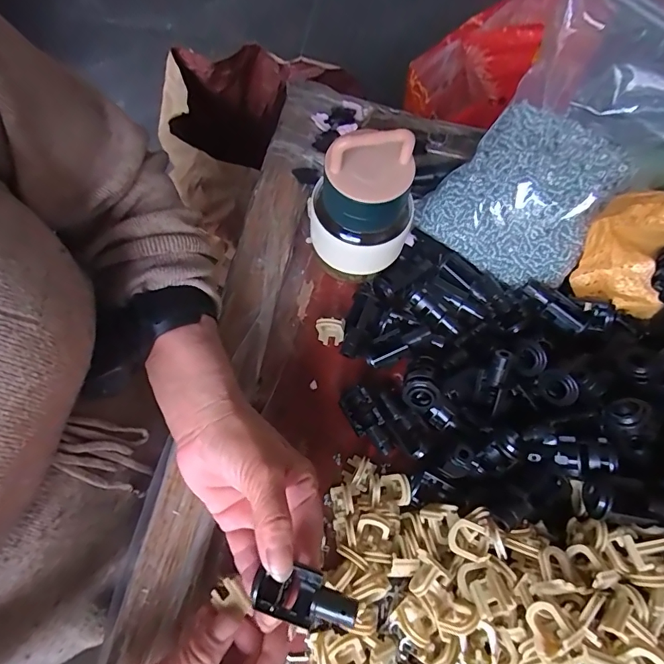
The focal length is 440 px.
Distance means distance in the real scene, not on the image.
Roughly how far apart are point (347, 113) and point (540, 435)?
332 mm

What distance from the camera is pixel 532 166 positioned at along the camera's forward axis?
0.308 metres

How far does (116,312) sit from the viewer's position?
0.291 m

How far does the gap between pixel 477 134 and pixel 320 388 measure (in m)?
0.274

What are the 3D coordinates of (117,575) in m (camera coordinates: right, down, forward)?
(-0.168, 0.190, 0.342)

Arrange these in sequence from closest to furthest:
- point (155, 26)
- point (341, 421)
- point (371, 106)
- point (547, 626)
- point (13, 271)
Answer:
1. point (13, 271)
2. point (547, 626)
3. point (341, 421)
4. point (371, 106)
5. point (155, 26)

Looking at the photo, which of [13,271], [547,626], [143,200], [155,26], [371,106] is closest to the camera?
[13,271]

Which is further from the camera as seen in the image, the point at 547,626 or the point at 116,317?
the point at 116,317

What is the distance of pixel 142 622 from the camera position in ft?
0.898

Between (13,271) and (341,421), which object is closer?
(13,271)

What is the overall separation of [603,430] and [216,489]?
9.99 inches

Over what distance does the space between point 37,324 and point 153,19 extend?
199.3cm

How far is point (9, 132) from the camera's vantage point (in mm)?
211

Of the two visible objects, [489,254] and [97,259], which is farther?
[489,254]

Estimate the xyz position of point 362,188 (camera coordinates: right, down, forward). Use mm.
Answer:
(20, -95, 289)

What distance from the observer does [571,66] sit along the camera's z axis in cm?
30.5

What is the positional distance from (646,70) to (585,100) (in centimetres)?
3.7

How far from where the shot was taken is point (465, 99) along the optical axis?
66.5 centimetres

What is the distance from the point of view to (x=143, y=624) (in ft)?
0.897

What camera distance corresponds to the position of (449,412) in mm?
322

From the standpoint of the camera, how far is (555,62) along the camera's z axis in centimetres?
29.4

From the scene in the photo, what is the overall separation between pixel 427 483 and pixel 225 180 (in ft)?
1.719

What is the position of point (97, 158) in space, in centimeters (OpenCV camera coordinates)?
(-14.4, -10.6, 26.8)
